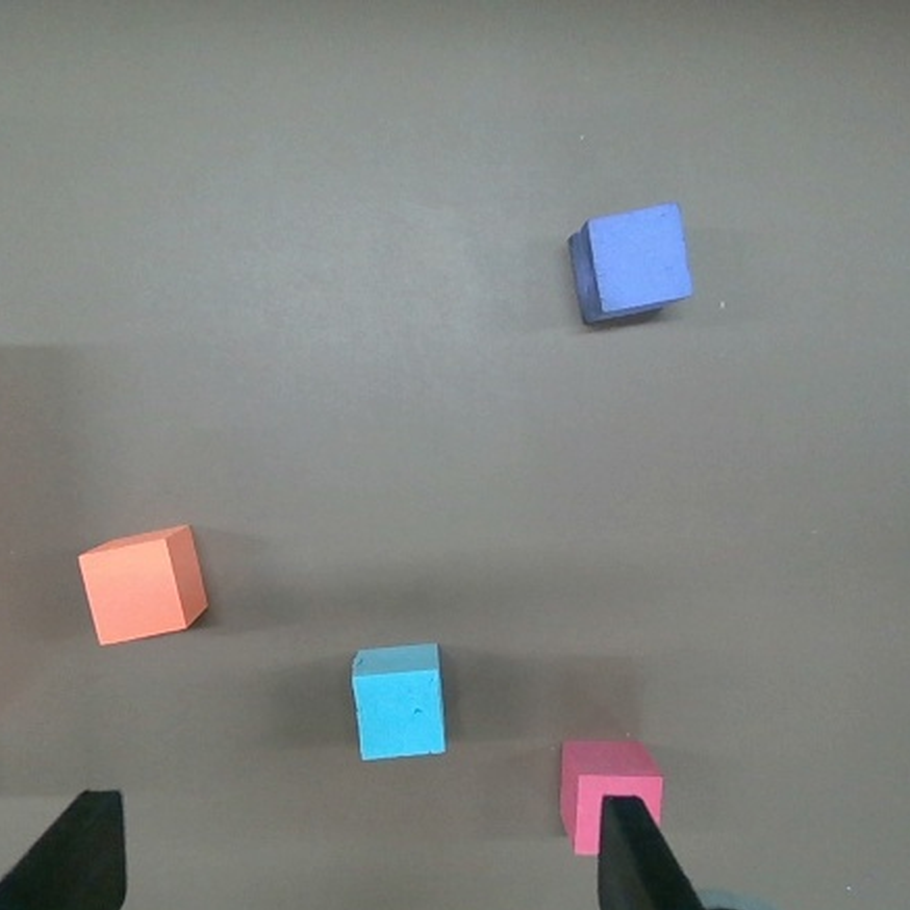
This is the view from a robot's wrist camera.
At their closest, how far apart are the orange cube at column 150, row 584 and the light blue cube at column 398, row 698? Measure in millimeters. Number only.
110
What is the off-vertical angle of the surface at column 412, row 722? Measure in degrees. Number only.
89
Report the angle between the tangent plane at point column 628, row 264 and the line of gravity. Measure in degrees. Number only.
87
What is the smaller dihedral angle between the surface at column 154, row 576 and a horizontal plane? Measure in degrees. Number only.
7
